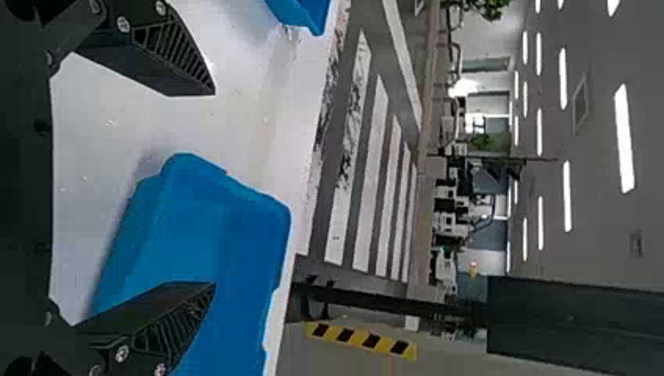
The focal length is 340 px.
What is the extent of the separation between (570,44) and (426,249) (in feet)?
15.866

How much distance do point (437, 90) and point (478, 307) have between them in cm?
742.3

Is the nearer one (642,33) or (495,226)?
(642,33)

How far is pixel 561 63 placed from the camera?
6485 mm

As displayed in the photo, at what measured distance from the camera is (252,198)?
438 mm

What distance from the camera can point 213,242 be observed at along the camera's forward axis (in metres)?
0.469

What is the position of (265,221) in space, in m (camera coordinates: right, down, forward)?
(-0.107, 0.053, 0.506)

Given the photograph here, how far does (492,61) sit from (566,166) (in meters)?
3.640

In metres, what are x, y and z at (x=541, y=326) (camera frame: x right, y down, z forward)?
(0.827, 0.570, 1.369)

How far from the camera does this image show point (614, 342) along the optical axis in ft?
4.210

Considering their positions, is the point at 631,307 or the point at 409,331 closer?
the point at 631,307

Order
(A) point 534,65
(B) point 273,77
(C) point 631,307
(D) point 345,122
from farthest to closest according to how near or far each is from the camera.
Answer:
(A) point 534,65 → (D) point 345,122 → (C) point 631,307 → (B) point 273,77

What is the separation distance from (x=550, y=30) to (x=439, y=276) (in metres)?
6.413

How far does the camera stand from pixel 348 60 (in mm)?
3064

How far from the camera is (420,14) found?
6.564 meters

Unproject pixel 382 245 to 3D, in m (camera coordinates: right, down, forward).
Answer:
(0.606, 0.782, 4.525)

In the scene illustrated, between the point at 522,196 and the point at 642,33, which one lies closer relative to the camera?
the point at 642,33

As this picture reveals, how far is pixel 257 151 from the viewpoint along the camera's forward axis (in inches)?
22.10

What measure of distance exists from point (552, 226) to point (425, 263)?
270.1 centimetres

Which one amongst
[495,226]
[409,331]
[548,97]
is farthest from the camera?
[495,226]

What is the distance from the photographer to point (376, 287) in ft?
14.249

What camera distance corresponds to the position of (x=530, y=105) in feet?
25.370

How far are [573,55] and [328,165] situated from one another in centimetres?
569.8
